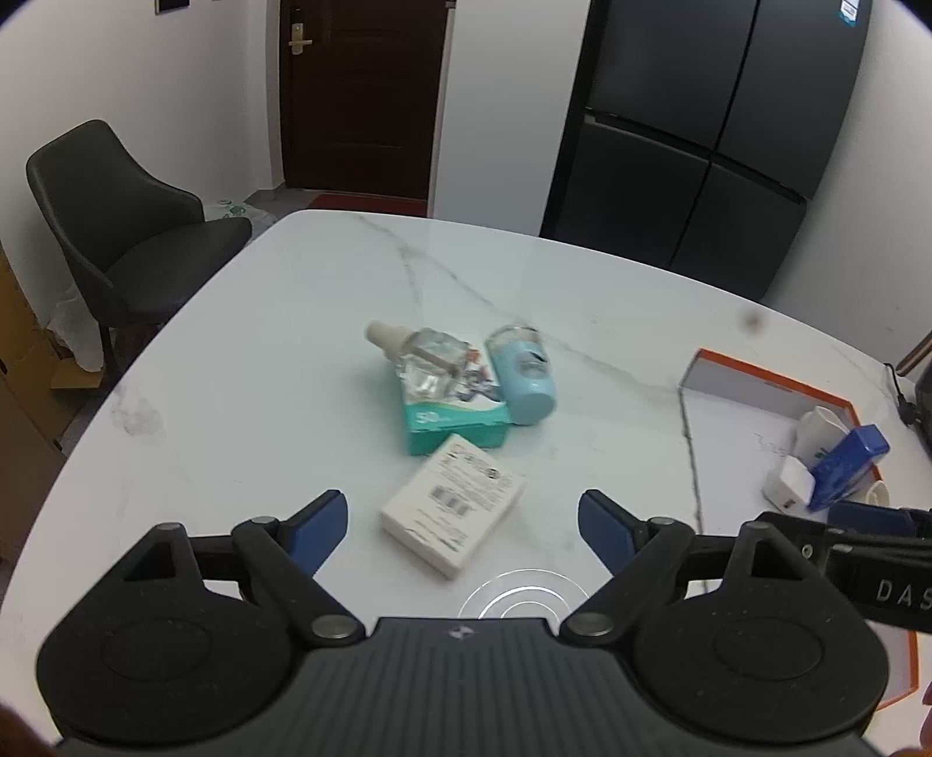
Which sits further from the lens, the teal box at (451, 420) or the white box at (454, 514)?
the teal box
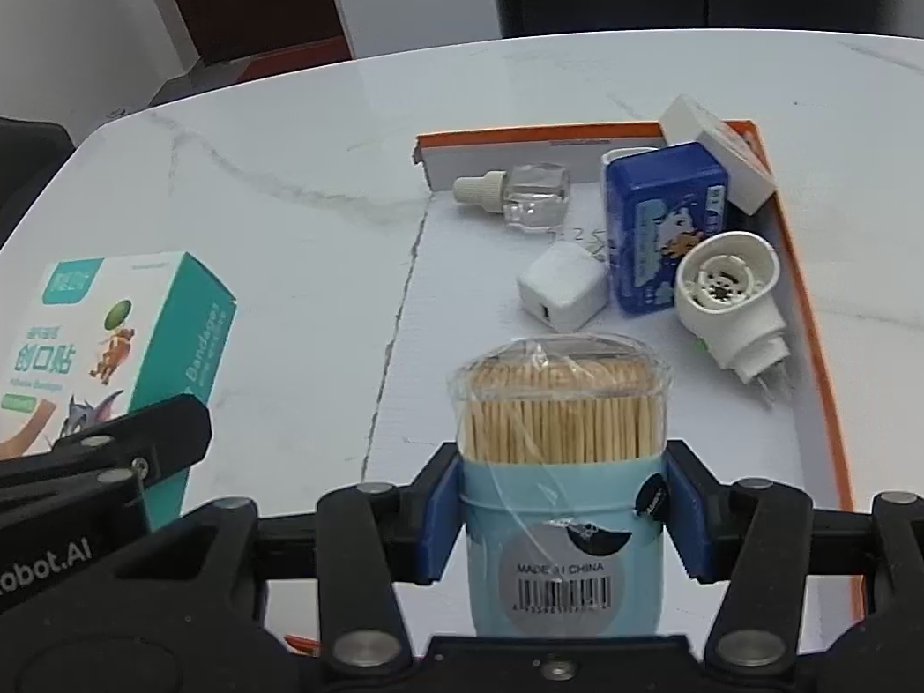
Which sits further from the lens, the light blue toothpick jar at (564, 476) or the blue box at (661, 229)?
the blue box
